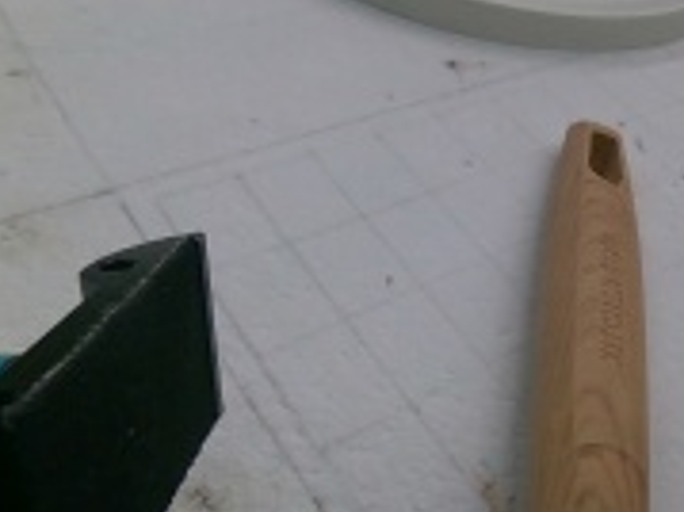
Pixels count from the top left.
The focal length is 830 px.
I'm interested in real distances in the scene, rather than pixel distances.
d(pixel (353, 139), pixel (170, 139)): 0.045 m
measured depth of pixel (529, 315): 0.182 m
pixel (628, 70) vs pixel (170, 139) closest: pixel (170, 139)
z offset pixel (678, 395) from pixel (36, 422): 0.103 m
depth to pixel (555, 200): 0.195 m
viewer distance to pixel (353, 139): 0.215 m
